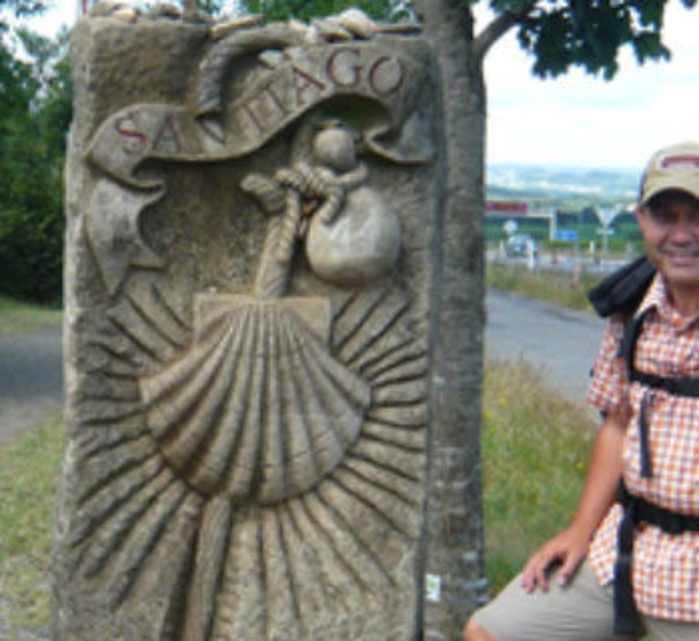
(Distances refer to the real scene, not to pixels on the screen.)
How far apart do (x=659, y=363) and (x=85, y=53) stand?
1.53 m

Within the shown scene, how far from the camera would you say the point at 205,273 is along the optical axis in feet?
11.4

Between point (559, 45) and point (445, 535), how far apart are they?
1.87 meters

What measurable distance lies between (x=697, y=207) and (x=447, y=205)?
233cm

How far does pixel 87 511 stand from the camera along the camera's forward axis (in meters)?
3.40

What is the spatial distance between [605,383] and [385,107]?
0.85 m

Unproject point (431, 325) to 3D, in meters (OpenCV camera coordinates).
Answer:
(0.20, 0.01, 3.54)

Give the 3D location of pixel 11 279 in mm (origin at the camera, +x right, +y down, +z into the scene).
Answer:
(-6167, -757, 24757)

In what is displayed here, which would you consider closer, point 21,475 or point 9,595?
point 9,595

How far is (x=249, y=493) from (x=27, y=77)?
11327mm

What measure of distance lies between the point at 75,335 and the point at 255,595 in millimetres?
805

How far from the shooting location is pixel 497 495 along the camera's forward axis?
27.9ft

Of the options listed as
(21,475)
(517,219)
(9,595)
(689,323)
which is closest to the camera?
(689,323)

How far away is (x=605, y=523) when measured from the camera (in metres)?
3.26

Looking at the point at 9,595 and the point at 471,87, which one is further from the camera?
the point at 9,595

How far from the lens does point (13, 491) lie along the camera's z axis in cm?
822

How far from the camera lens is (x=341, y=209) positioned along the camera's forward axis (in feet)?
11.2

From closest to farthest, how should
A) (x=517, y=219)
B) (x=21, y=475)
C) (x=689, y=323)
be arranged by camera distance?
(x=689, y=323), (x=21, y=475), (x=517, y=219)

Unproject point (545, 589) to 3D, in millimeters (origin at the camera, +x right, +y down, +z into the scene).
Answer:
(452, 628, 3270)

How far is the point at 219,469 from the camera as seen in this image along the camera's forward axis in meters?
3.42

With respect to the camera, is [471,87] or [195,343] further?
[471,87]

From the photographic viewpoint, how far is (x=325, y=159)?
3423mm

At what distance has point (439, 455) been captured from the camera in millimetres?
5280
